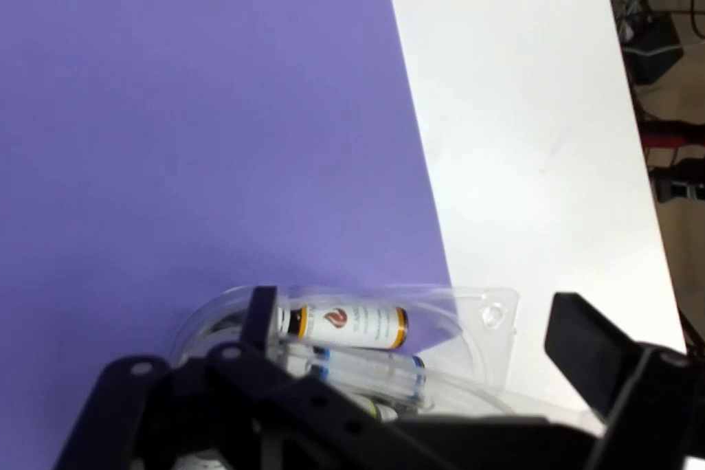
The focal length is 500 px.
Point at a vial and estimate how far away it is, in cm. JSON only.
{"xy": [369, 327], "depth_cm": 25.4}
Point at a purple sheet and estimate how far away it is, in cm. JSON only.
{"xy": [149, 153], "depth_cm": 22.5}
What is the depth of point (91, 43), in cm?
20.8
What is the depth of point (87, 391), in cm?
24.3
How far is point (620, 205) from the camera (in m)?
0.319
